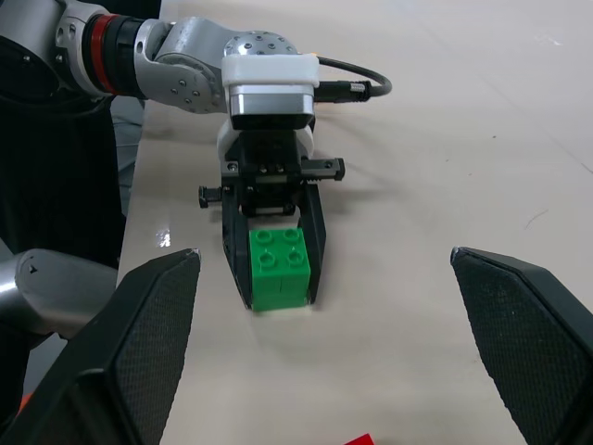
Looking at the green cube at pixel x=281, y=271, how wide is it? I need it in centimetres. 3.0 centimetres
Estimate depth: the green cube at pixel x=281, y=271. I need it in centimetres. 18.6 centimetres
